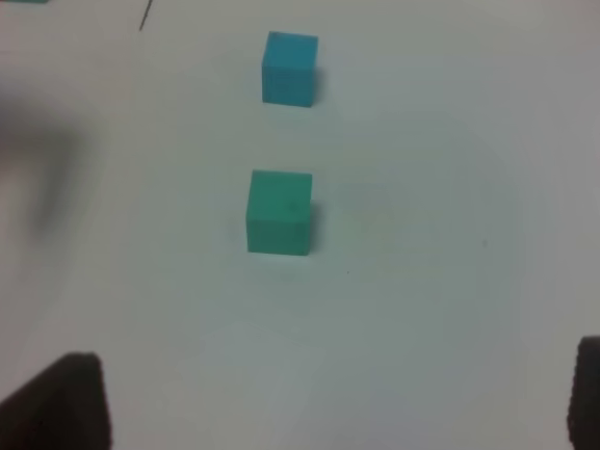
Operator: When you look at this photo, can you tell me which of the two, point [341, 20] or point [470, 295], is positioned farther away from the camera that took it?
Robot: Point [341, 20]
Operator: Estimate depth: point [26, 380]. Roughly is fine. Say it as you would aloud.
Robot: Thirty-six centimetres
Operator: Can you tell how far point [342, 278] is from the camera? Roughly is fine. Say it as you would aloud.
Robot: Forty-one centimetres
